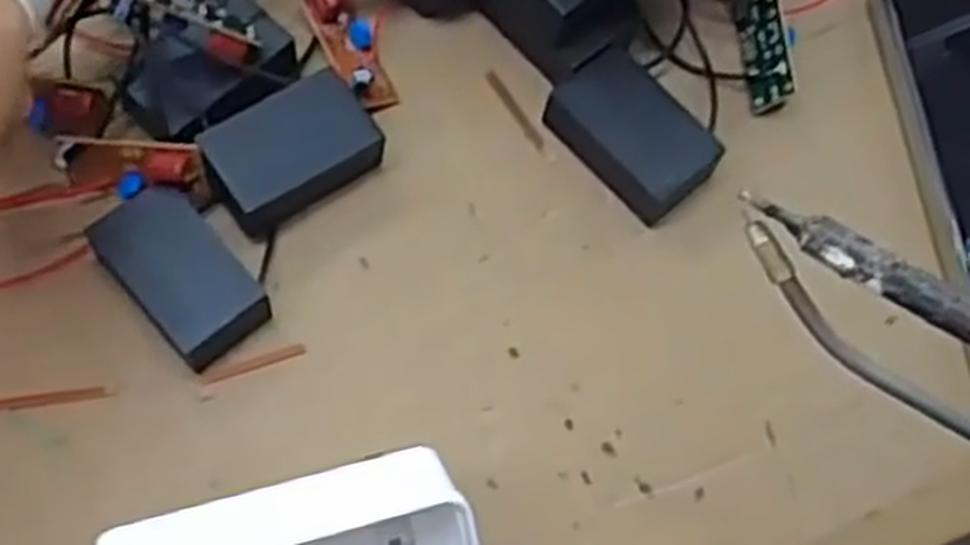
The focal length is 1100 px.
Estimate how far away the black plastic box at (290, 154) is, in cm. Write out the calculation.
Opposite edges: (219, 195), (362, 105)
True span ~ 5.0 cm
Span in pixels = sqrt((362 - 219)**2 + (195 - 105)**2) = 169 px
Depth = focal length * true span / span in pixels = 1100 * 5.0 / 169 = 32.5 cm
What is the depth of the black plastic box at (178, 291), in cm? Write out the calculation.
Opposite edges: (122, 201), (242, 342)
True span ~ 5.3 cm
Span in pixels = sqrt((242 - 122)**2 + (342 - 201)**2) = 185 px
Depth = focal length * true span / span in pixels = 1100 * 5.3 / 185 = 31.5 cm
